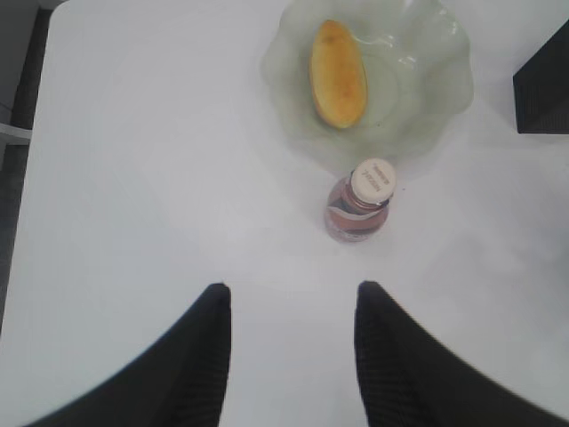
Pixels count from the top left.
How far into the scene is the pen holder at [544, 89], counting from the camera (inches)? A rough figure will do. 17 in
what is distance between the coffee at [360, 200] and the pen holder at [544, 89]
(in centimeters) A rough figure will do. 26 cm
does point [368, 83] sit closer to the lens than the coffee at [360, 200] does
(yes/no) No
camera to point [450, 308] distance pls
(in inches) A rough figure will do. 18 in
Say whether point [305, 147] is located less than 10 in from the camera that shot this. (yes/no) No
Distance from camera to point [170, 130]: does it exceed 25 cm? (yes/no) Yes
